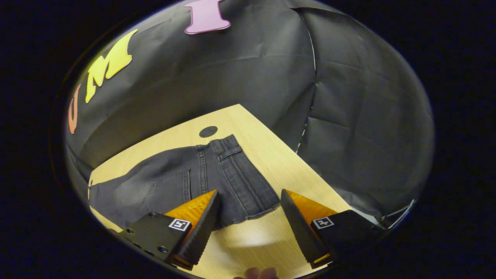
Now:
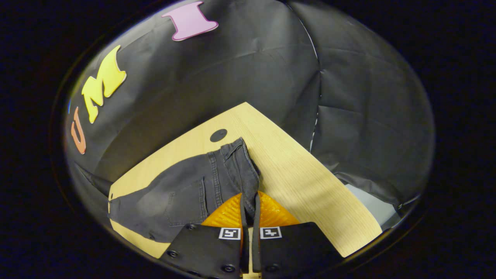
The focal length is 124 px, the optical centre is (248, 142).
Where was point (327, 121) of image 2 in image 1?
[314, 133]
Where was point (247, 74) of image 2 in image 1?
[245, 77]
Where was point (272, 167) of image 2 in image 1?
[262, 167]
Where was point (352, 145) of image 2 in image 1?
[337, 157]
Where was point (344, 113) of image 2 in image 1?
[332, 126]
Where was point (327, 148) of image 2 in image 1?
[311, 159]
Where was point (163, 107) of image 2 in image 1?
[157, 97]
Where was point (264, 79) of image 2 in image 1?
[261, 84]
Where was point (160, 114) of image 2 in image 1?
[153, 104]
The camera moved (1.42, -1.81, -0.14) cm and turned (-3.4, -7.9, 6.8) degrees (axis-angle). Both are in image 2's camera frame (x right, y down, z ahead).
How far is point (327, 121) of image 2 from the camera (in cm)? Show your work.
In image 1: (314, 133)
Lens distortion: too large to triangulate
Depth by eye ≈ 58.5 cm
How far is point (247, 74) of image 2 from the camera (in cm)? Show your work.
In image 1: (245, 77)
Lens distortion: too large to triangulate
Depth by eye ≈ 39.6 cm
